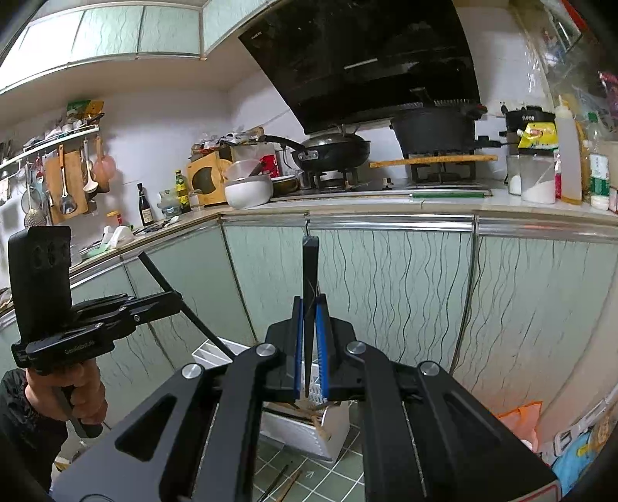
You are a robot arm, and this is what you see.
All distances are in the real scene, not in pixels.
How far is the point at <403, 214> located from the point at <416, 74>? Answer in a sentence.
A straight line from the point at <403, 214> to the point at <416, 74> would be 651mm long.

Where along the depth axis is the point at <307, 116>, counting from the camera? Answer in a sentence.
The estimated depth of the point at <307, 116> from the camera is 1079mm.

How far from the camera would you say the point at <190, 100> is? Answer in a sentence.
Looking through the camera, the point at <190, 100> is about 1261mm away.

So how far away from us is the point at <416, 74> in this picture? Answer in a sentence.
The point at <416, 74> has a depth from the camera of 668mm.

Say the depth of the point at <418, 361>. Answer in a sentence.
In this image, the depth of the point at <418, 361> is roughly 592mm.

